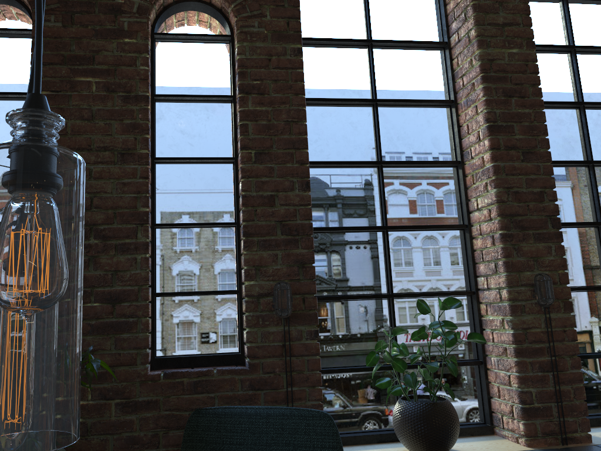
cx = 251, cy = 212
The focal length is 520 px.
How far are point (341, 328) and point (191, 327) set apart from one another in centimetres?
75

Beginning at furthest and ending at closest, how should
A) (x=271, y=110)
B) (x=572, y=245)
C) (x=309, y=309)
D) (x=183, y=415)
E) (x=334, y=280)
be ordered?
(x=572, y=245), (x=334, y=280), (x=271, y=110), (x=309, y=309), (x=183, y=415)

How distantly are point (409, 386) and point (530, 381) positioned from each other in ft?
1.96

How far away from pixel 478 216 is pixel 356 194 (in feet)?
2.01

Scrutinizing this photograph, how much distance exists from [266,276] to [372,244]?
2.26ft

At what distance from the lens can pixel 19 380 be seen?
13.7 inches

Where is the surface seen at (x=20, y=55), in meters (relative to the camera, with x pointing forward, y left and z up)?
(2.43, 1.09, 0.74)

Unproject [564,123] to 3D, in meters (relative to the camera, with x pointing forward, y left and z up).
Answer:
(2.91, -1.76, 0.50)

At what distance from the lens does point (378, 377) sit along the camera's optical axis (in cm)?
252

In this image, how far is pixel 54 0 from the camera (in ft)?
7.71

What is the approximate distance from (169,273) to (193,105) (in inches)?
32.0

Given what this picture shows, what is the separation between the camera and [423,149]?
9.08ft

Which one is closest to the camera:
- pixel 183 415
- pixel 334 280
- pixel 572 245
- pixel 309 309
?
pixel 183 415

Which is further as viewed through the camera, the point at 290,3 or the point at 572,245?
the point at 572,245

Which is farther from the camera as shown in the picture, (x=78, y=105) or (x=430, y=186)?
(x=430, y=186)

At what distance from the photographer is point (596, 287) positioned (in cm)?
271

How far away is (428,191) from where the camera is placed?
8.94 ft

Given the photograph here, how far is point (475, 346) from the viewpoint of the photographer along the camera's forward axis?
2.61m

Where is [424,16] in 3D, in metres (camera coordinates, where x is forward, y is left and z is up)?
(2.92, -0.97, 1.10)

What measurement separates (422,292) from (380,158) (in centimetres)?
72

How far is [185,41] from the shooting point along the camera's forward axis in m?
2.55

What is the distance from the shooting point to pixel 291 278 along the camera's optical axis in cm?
226
